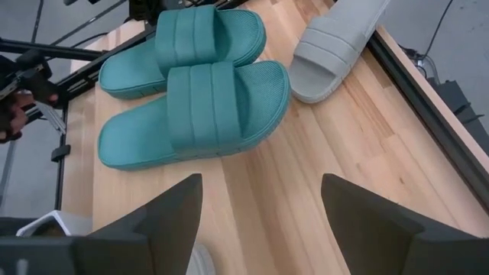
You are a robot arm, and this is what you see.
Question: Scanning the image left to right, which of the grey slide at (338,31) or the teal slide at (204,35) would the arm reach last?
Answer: the grey slide

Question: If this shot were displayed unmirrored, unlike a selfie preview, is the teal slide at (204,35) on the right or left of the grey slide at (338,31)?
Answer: left

